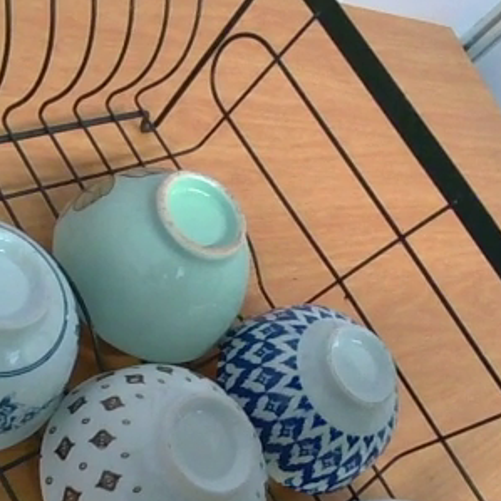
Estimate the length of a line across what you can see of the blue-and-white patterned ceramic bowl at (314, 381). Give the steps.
Physical span ≈ 9.8 cm
Opposite edges: (272, 312), (361, 469)
Apparent span = sqrt((361 - 272)^2 + (469 - 312)^2) = 180 px
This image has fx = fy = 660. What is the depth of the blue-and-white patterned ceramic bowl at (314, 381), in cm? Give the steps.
Distance = focal length * physical span / apparent span = 660 * 9.8 / 180 = 35.9 cm
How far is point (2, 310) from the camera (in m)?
0.270
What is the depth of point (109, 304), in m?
0.335
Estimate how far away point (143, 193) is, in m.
0.339
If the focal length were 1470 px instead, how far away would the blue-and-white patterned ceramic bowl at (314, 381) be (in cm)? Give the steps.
Distance = focal length * physical span / apparent span = 1470 * 9.8 / 180 = 80.0 cm
